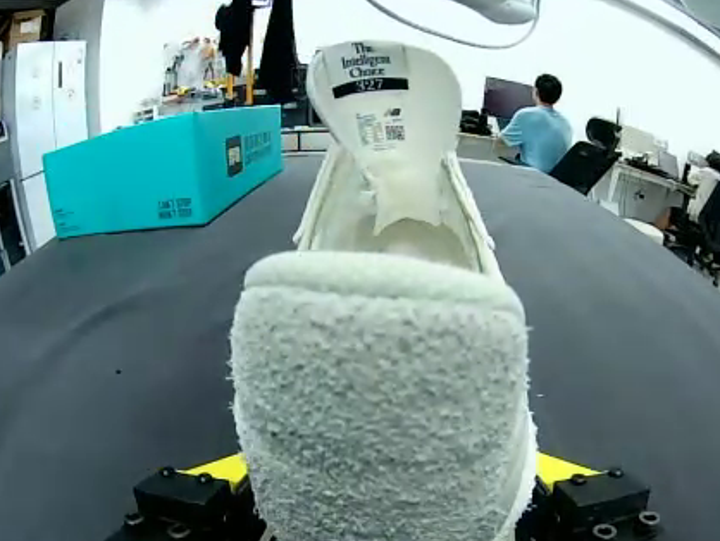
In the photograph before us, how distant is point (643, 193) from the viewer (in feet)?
8.096

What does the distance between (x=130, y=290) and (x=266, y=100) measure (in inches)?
98.32

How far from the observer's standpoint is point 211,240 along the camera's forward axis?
374 mm

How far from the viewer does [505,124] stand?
265.9 centimetres

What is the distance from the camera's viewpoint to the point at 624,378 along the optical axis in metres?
0.177

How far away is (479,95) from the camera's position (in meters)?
2.733

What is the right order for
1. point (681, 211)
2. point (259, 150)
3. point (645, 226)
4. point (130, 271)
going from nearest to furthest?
point (130, 271) → point (259, 150) → point (645, 226) → point (681, 211)

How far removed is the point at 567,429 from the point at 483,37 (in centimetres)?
333.3

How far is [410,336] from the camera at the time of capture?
0.169 feet

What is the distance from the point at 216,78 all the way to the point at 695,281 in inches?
140.68

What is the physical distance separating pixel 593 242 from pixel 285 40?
2.222 meters

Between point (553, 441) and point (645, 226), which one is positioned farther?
point (645, 226)

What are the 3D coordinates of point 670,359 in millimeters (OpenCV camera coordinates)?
(227, 58, 189)

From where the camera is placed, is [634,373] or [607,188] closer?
[634,373]

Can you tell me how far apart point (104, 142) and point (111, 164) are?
33mm

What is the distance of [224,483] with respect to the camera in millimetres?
69

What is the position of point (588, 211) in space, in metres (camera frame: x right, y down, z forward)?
(0.404, -0.119, 0.556)

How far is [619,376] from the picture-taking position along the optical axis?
0.178m

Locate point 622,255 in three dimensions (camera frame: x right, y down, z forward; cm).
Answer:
(32.5, -2.8, 36.9)

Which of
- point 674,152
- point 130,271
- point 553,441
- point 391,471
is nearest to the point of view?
point 391,471

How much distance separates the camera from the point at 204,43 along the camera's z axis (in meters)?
2.720

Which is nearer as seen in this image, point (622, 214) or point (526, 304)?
point (526, 304)

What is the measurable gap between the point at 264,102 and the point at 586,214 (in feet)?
7.982
